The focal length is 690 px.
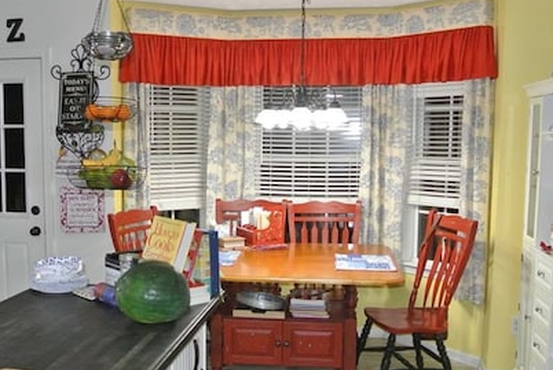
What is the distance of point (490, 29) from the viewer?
442 cm

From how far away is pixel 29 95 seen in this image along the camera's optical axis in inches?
184

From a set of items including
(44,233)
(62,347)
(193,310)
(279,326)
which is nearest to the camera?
(62,347)

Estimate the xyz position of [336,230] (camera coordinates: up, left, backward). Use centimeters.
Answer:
(-32, -42, -492)

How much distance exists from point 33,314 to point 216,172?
297 centimetres

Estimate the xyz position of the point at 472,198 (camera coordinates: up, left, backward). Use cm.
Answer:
(-9, -123, -449)

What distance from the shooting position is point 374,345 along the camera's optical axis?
4.90 m

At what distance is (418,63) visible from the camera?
15.5 feet

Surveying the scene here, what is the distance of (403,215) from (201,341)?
3007 mm

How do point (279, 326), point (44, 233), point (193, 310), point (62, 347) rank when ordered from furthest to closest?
point (44, 233), point (279, 326), point (193, 310), point (62, 347)

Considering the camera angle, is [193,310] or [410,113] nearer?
[193,310]

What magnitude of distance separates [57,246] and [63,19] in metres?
1.54

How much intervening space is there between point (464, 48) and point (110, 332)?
3.27m

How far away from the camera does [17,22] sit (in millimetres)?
4637

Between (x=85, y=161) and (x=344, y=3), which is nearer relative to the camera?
(x=85, y=161)

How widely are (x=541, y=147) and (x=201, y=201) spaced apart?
2395mm

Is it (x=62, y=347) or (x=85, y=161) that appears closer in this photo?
(x=62, y=347)

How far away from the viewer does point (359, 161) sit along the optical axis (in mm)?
5149

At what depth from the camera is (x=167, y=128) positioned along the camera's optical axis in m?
5.01

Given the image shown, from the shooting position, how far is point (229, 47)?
492 cm

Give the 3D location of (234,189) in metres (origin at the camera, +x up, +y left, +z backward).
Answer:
(-0.03, 0.31, -5.12)

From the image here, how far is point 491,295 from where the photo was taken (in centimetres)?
442

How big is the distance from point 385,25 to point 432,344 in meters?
2.28
